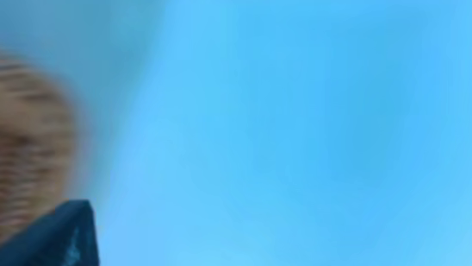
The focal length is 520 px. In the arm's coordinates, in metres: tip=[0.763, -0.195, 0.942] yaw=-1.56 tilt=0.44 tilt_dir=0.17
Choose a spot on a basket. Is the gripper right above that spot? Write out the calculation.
Basket: at (30, 144)
Where the gripper would land: (294, 164)
Gap right in the picture: about -0.145 m
Gap up in the picture: about 0.014 m
Picture right, in the arm's axes = (cos(yaw), sin(yaw)) = (cos(-1.56), sin(-1.56)) = (0.011, -1.000)
Picture up, in the arm's axes = (-sin(yaw), cos(yaw)) = (1.000, 0.011)
Move = gap right * picture right + gap up * picture up = -0.145 * (0.011, -1.000) + 0.014 * (1.000, 0.011) = (0.012, 0.145) m
Goal = tip + move = (0.763, -0.195) + (0.012, 0.145) = (0.775, -0.050) m
Length of the move = sqrt(0.012^2 + 0.145^2) = 0.145 m
Lined up (within 0.02 m)? 0.145 >= 0.02, so no
